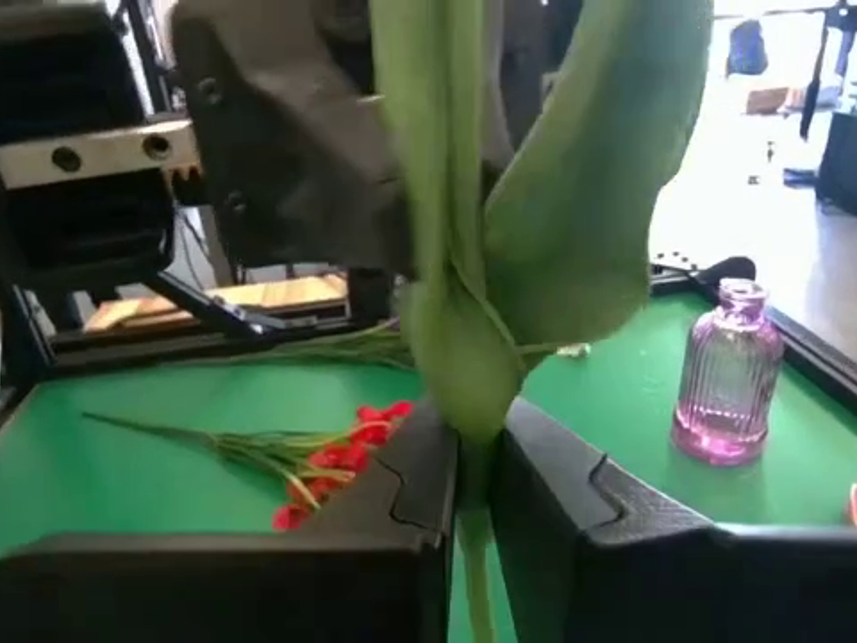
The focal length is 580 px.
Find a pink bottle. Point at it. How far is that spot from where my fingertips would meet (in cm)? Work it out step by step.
Where the fingertips would meet: at (482, 415), depth ≈ 10.9 cm
Pink bottle: at (732, 365), depth ≈ 39.0 cm
Ahead = object depth - fingertip depth = 39.0 - 10.9 = 28.1 cm
Right of the fingertips ≈ 19.7 cm
Down from the fingertips ≈ 1.4 cm
Distance = √(ahead² + right² + down²) = √(28.1² + 19.7² + 1.4²) = 34.3 cm
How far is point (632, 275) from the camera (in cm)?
8.6
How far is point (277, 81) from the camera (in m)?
0.111
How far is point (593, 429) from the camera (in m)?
0.466
